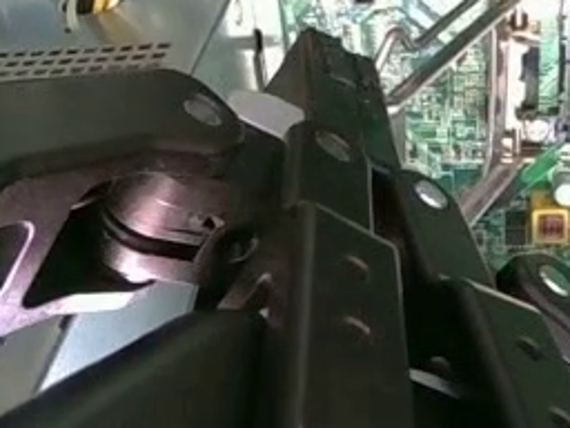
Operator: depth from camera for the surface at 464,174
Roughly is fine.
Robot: roughly 23 cm
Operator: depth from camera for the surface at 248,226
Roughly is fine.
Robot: roughly 11 cm
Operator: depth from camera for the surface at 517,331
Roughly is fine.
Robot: roughly 10 cm
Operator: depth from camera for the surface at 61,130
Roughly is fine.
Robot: roughly 10 cm
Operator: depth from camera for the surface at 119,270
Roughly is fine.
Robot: roughly 12 cm
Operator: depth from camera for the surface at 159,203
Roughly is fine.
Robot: roughly 11 cm
